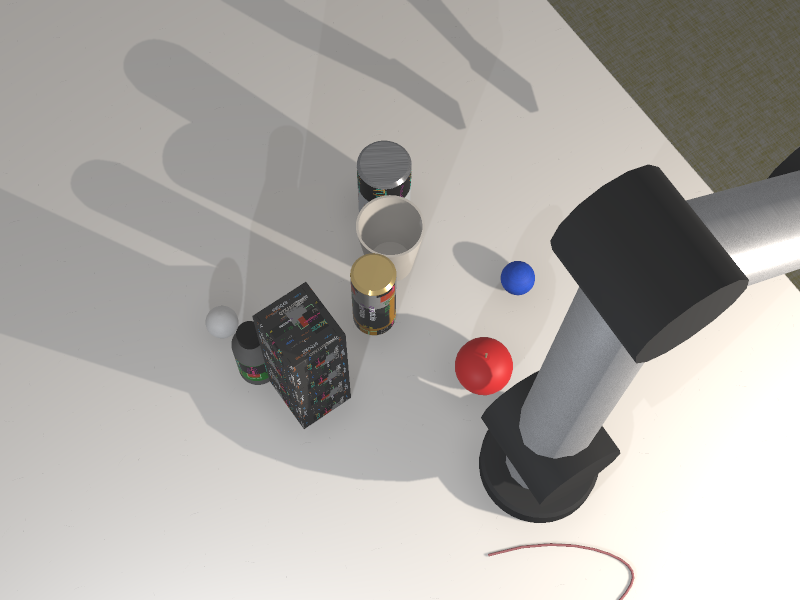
Next, the distance between the can @ (373, 293) and the ball @ (221, 322). (Unit: centimetres)

21

Is it more than 300 cm from the camera to the ball @ (221, 322)?

no

Give the depth of the can @ (373, 293) relative to the camera. (Unit: centimetres)

139

How far does pixel (568, 386) lie from the point of view of this shot? (Unit: centimetres)

111

Could you estimate how far the cup @ (391, 231) is from the camera? (Unit: centimetres)

153

